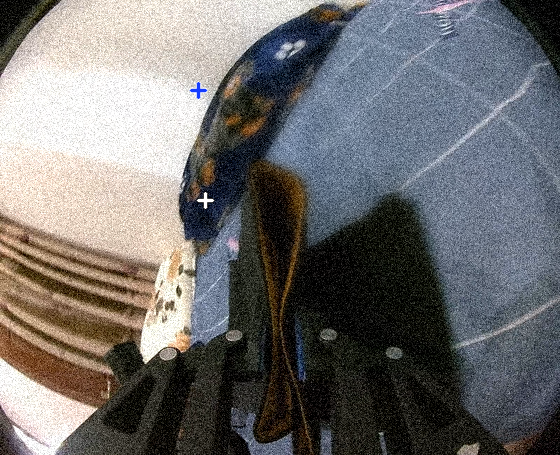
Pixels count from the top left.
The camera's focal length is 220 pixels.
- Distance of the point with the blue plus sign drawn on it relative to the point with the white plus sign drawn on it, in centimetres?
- approx 32.4 cm
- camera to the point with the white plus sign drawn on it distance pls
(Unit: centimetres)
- The point with the white plus sign drawn on it sits about 56.6 cm away.
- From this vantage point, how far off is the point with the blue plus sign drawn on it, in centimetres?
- 46.7 cm.
